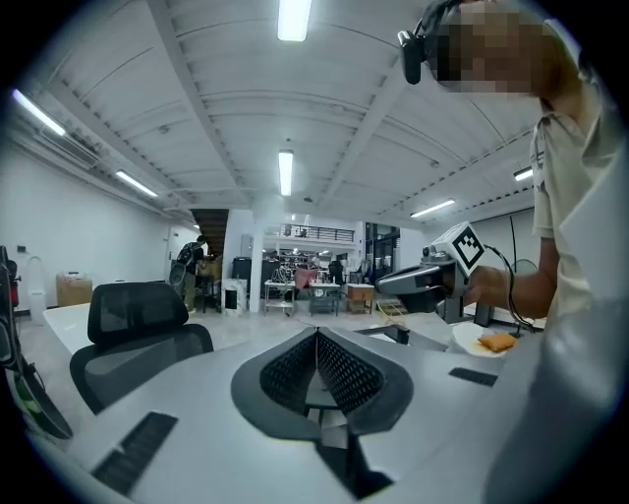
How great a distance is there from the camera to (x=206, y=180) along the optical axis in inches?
105.06

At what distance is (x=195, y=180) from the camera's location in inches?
102.15

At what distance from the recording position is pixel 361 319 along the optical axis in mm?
3299

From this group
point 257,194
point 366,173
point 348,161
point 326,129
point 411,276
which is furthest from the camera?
point 257,194

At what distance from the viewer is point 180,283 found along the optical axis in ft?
8.066

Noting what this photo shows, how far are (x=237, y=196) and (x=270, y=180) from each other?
1.249m

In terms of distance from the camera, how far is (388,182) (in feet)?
8.670

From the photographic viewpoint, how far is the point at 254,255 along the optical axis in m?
3.590

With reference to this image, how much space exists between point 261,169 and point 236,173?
535mm

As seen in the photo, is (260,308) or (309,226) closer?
(260,308)

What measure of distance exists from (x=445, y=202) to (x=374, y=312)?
3213mm

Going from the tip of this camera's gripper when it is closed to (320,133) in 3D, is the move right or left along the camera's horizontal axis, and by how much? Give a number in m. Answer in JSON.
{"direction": "right", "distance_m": 0.097}

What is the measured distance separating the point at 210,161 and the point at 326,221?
3.691 metres

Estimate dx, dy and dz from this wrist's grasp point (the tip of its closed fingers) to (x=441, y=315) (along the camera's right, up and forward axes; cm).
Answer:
(21.2, -5.5, 8.4)

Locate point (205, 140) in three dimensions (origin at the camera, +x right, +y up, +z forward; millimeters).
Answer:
(-1410, 1477, 1409)

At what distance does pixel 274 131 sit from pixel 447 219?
5.020 metres

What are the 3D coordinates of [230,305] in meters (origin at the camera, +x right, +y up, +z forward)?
(-1.886, -1.218, 3.017)

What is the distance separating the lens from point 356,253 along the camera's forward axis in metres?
4.959

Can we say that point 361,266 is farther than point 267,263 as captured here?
Yes

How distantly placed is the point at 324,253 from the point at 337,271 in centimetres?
85.5

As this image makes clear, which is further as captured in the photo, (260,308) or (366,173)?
(260,308)

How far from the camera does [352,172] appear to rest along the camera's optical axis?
2.496 meters

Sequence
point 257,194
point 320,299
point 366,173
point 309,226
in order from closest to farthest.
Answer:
point 366,173 → point 257,194 → point 320,299 → point 309,226

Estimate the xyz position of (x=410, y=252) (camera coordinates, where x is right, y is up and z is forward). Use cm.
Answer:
(333.8, -0.4, 454.8)

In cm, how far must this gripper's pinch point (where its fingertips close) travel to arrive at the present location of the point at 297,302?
399.6

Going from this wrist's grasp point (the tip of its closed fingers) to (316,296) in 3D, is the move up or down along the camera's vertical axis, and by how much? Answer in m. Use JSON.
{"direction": "down", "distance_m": 1.149}

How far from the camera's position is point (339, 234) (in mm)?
4973
